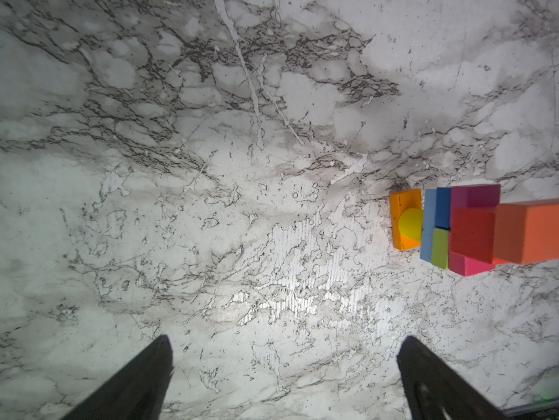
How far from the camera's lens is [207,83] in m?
0.204

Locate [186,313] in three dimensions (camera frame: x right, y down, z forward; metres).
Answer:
(-0.089, 0.092, 0.224)

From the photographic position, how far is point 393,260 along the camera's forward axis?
26.2 cm

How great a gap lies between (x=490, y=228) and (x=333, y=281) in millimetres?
146

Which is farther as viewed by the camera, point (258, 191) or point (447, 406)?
point (258, 191)

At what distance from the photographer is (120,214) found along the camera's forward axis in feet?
0.666

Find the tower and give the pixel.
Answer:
[448,229]

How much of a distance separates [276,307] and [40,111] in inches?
9.79

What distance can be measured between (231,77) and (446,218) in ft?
0.691

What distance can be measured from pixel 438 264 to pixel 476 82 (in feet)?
0.666

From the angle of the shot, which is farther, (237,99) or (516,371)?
(516,371)

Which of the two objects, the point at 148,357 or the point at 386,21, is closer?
the point at 148,357

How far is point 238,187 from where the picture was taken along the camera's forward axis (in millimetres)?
220

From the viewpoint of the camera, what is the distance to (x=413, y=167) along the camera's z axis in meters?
0.253

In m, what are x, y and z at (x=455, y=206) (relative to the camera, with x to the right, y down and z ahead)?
(0.134, -0.003, 0.175)

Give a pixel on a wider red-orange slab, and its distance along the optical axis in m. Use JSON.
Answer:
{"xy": [550, 229], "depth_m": 0.121}

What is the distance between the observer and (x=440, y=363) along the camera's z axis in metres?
0.075

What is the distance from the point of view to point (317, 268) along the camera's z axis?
0.803 ft

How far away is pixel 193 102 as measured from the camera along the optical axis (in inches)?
8.03
